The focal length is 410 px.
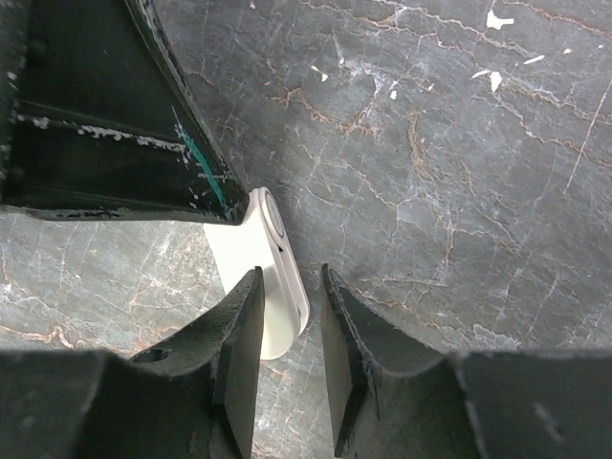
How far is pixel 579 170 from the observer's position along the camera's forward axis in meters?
0.17

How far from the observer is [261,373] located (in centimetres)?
18.7

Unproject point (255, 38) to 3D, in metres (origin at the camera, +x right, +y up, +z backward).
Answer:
(-0.023, 0.086, -0.186)

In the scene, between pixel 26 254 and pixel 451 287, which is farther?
pixel 26 254

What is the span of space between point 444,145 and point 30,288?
207 mm

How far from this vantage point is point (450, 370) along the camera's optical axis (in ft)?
0.12

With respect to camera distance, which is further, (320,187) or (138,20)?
(320,187)

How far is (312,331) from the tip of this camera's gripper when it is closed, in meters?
0.04

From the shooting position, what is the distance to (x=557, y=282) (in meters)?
0.17

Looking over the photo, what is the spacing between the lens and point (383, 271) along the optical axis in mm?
181

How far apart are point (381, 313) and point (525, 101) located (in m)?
0.11

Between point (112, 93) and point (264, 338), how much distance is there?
9.6cm

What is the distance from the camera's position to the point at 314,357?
18.4 cm

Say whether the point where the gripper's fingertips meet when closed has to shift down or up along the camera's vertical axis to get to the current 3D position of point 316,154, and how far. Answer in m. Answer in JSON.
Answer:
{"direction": "up", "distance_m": 0.050}

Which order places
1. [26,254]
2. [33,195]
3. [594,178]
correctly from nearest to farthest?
[33,195], [594,178], [26,254]

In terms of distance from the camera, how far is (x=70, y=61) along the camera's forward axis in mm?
98

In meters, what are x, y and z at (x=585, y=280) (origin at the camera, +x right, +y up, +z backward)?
(0.115, -0.021, -0.172)

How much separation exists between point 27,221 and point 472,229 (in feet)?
0.69

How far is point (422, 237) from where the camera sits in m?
0.18

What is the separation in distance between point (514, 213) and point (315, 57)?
109mm

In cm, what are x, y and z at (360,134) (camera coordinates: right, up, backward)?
(2.4, 4.2, -18.1)

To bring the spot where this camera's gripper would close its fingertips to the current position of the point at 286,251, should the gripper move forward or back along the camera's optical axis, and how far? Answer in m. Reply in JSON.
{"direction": "forward", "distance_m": 0.028}

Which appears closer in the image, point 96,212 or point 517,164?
point 96,212

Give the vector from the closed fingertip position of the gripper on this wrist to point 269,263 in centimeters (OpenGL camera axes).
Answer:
(-0.9, 0.4, -0.7)

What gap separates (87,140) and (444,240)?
0.457 ft

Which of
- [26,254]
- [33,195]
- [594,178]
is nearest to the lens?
[33,195]

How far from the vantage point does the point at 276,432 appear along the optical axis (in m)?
0.19
